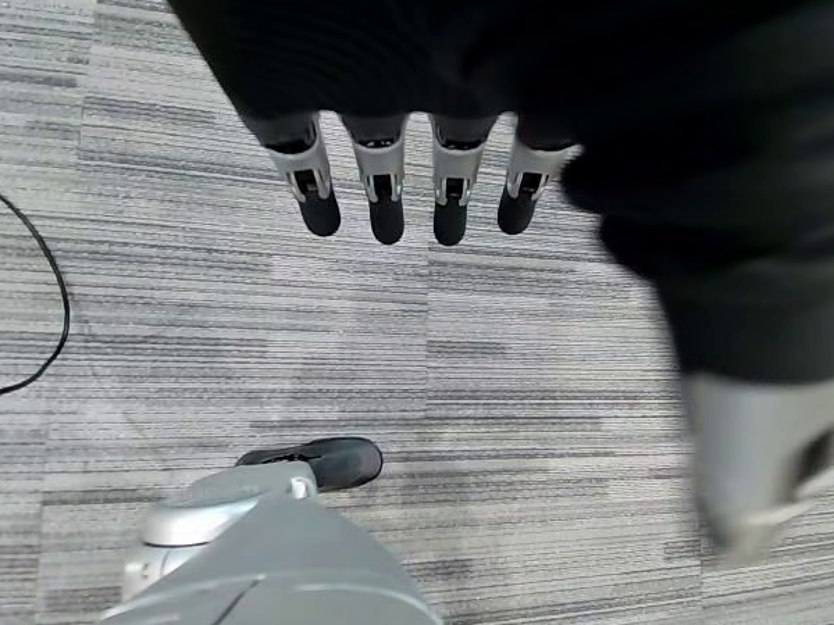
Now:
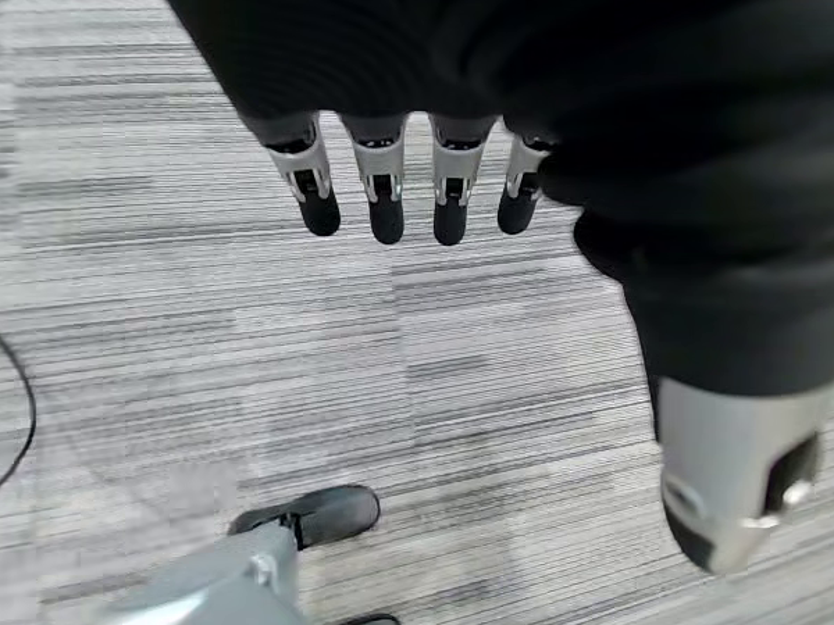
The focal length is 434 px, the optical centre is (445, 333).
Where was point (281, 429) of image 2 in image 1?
[299, 378]
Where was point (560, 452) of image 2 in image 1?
[563, 450]
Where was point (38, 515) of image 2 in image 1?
[53, 418]
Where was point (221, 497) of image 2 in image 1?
[233, 433]
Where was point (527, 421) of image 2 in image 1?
[535, 414]
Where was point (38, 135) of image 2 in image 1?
[113, 53]
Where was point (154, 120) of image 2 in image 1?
hidden
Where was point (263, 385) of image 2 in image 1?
[289, 333]
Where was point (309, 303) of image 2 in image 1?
[346, 262]
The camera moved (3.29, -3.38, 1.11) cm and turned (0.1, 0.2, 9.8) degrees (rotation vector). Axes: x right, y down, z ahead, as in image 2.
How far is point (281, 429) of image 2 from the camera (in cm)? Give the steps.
Same point in image 1: (299, 378)
Lens distortion: small
With the camera's turn undone = (299, 378) rotated by (-0.1, -0.2, -9.8) degrees = (307, 403)
Shift in x = 307 − 281 = 26 px
Pixels from centre = 307 − 445 = -138 px
Depth = (focal length × move right − pixels from centre × move ahead) ÷ shift = (434 × 3.29 − (-138) × 1.11) ÷ 26 = (1427.86 − (-153.18)) ÷ 26 = 1581.04 ÷ 26 = 60.8 cm
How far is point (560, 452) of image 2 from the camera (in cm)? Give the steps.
Same point in image 1: (563, 450)
Lens distortion: small
With the camera's turn undone = (563, 450) rotated by (-0.1, -0.2, -9.8) degrees = (580, 429)
Shift in y = 429 − 452 = -23 px
Pixels from centre = 429 − 333 = 96 px
Depth = (focal length × move down − pixels from centre × move ahead) ÷ shift = (434 × (-3.38) − 96 × 1.11) ÷ (-23) = (-1466.92 − 106.56) ÷ (-23) = -1573.48 ÷ (-23) = 68.4 cm
